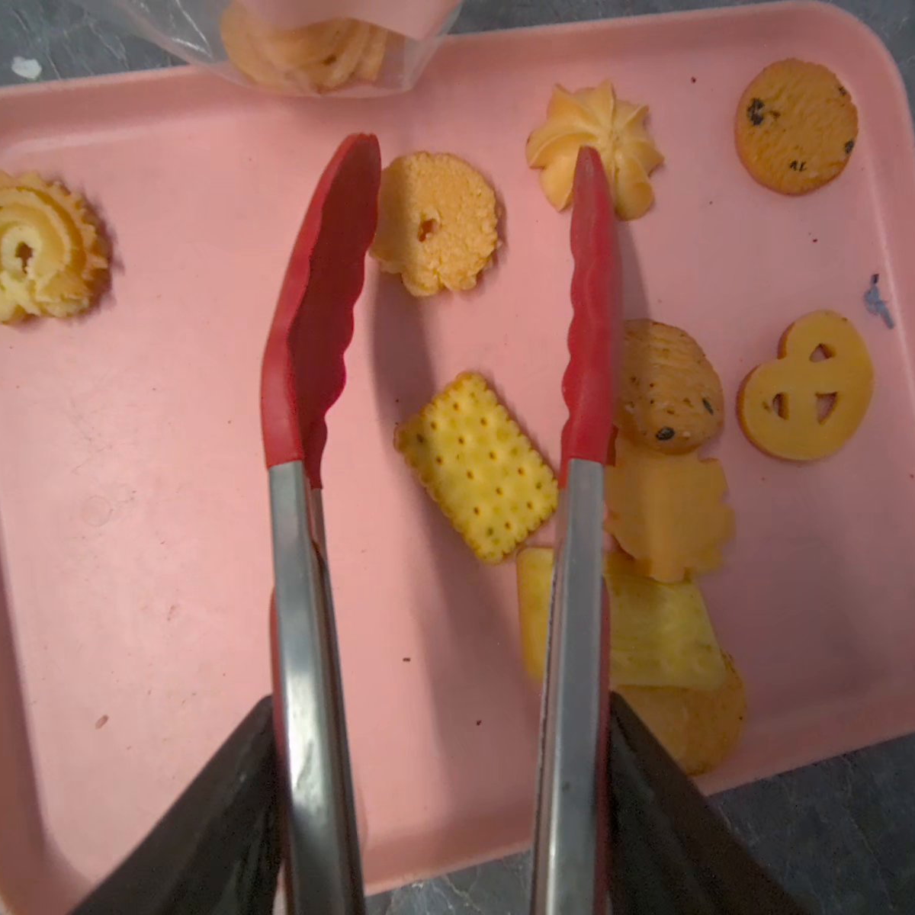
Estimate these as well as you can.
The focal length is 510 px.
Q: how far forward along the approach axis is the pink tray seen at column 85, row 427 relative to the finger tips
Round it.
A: 7 cm
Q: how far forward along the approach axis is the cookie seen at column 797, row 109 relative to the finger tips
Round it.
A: 14 cm
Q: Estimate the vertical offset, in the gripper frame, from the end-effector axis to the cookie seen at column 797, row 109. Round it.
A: up: 10 cm
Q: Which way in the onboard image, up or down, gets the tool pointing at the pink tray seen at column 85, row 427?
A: up
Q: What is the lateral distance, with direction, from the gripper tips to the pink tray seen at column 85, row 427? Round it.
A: left: 10 cm
